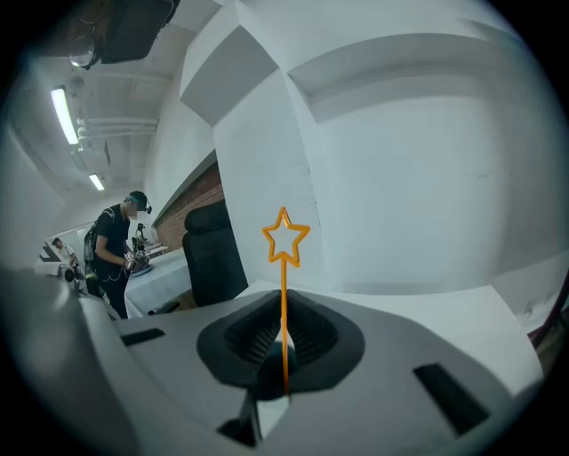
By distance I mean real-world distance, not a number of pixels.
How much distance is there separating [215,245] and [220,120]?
0.651m

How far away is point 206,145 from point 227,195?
40.3 centimetres

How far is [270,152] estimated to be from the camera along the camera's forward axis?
377 millimetres

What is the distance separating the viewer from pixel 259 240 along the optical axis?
497 millimetres

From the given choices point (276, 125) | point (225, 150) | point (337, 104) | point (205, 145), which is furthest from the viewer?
point (205, 145)

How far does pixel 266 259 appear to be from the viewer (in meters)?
0.498

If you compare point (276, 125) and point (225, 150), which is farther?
point (225, 150)

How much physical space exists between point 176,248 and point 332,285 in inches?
109.88

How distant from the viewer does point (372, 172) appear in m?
0.390

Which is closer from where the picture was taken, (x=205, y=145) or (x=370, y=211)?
(x=370, y=211)

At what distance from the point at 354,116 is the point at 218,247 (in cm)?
89.5

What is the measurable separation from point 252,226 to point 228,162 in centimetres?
28.3

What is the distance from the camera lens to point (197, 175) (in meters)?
0.902

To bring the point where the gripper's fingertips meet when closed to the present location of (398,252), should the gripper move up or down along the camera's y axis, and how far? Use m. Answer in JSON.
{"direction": "down", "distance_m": 0.042}

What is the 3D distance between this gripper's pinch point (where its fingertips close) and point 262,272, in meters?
0.453

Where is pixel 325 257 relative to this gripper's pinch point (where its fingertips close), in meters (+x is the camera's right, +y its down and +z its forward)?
(0.124, 0.037, 0.260)

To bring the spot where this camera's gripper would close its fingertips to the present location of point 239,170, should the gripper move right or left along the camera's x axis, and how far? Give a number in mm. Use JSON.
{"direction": "left", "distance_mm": 161}

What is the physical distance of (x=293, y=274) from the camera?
0.443 meters

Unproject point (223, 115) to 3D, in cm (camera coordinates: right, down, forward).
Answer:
(-25.9, -46.9, 44.5)

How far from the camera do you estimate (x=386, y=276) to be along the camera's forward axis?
43.4 cm

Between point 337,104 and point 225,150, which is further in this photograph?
point 225,150

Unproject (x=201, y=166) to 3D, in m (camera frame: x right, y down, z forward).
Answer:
(-0.553, -0.398, 0.766)

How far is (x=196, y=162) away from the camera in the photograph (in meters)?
0.742

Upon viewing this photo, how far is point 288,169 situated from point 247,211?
22.6 centimetres

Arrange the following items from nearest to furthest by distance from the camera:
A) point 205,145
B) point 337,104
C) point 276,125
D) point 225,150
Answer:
point 276,125 → point 337,104 → point 225,150 → point 205,145

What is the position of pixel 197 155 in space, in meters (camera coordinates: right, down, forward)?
(-0.561, -0.457, 0.722)

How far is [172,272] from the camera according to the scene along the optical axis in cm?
82.5
